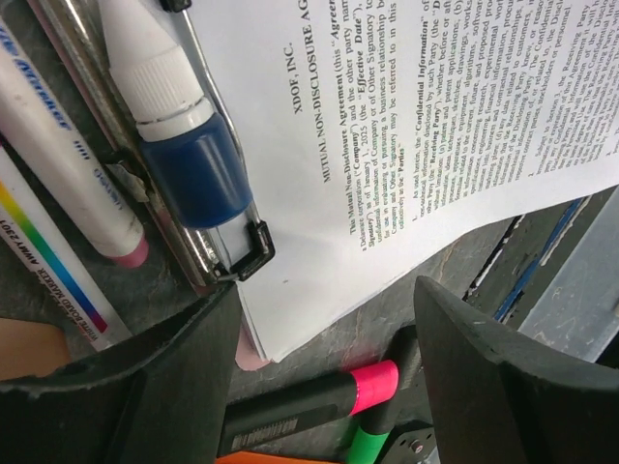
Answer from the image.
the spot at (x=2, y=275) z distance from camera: 11 cm.
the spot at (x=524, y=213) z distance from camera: 24 cm.
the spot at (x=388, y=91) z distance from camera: 14 cm.
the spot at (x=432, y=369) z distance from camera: 11 cm.
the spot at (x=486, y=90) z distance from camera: 17 cm.
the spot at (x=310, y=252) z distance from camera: 16 cm.
